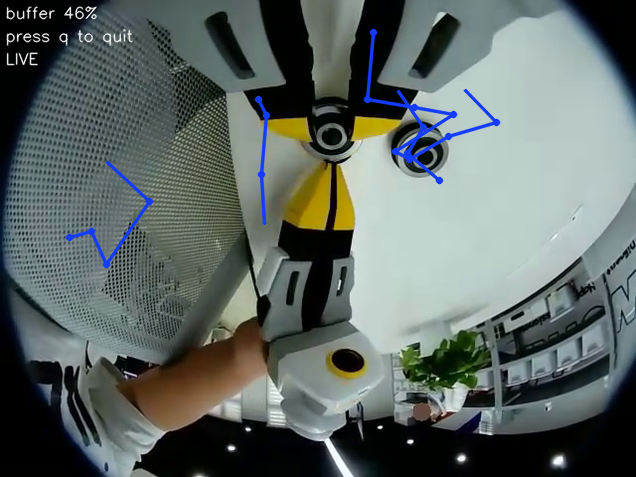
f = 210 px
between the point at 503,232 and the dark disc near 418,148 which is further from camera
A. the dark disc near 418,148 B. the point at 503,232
B. the point at 503,232
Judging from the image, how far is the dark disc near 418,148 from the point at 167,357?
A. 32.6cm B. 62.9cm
A. 32.6cm
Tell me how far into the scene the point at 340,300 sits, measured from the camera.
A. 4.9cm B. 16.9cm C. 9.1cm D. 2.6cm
B. 16.9cm
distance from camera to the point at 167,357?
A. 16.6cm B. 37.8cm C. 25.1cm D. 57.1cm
A. 16.6cm
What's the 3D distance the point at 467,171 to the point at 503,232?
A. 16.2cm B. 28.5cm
A. 16.2cm
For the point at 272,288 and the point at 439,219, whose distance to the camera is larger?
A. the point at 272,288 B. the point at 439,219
B. the point at 439,219
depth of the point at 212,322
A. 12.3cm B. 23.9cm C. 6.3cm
B. 23.9cm
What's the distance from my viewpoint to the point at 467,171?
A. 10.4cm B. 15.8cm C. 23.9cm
B. 15.8cm
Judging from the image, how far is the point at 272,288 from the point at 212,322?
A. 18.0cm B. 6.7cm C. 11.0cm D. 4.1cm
A. 18.0cm
